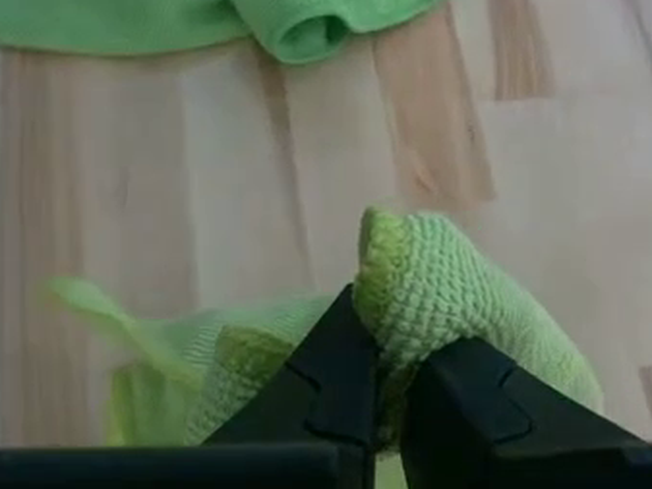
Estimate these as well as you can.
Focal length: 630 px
When you look at this photo, can you tell me which of the two, pixel (x=99, y=138) or the lime green towel seen at (x=409, y=277), is positioned farther away from the camera that took it? Answer in a sentence.
=> The farther one is pixel (x=99, y=138).
Report the point-to-point distance between pixel (x=324, y=428) and the lime green towel seen at (x=409, y=277). Answer in centimeters. No need to be exact. Tell me briefly.
=> approx 4 centimeters
Pixel (x=78, y=312) and pixel (x=20, y=33): distance? Answer in centimeters. No need to be exact. Tell me briefly.
=> About 13 centimeters, straight-line.
Roughly how far is pixel (x=490, y=24) from pixel (x=165, y=196) in the actual scene? Answer in centimeters. No need to be exact. Tell me briefly.
=> Somewhere around 18 centimeters.
What's the distance from my viewpoint to pixel (x=109, y=22)? Answer in centimeters. No need to be exact. Tell me briefly.
=> 28 centimeters.
